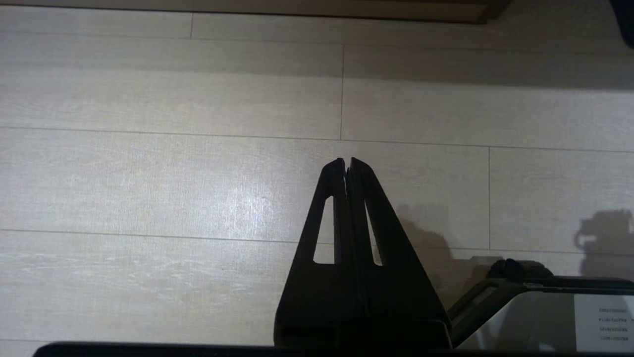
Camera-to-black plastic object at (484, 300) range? roughly 37.7 cm
